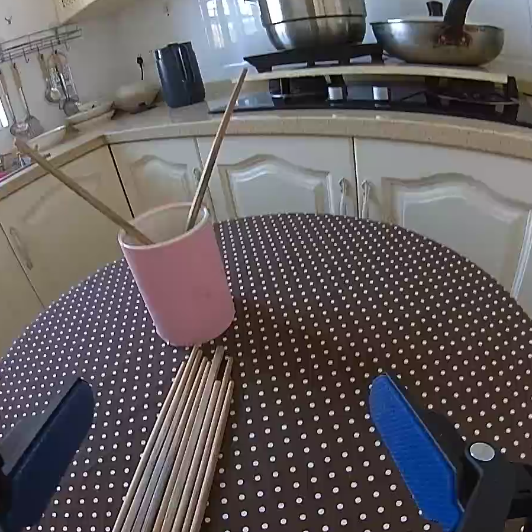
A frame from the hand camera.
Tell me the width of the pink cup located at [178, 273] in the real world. That'd be about 7.6 cm.
